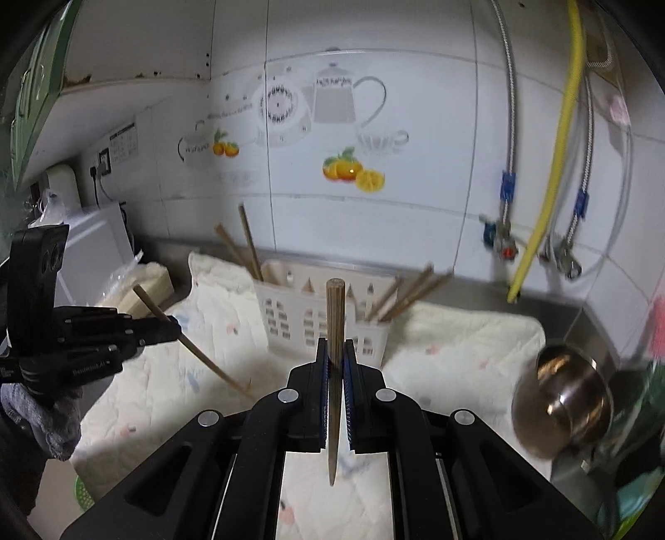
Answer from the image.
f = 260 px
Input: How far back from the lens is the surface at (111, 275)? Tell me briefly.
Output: Its depth is about 0.42 metres.
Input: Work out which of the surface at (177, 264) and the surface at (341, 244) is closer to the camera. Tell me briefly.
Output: The surface at (341, 244) is closer to the camera.
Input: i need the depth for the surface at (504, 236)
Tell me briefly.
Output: Estimated at 0.29 metres.
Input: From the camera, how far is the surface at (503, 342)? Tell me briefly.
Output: Looks like 0.38 metres.
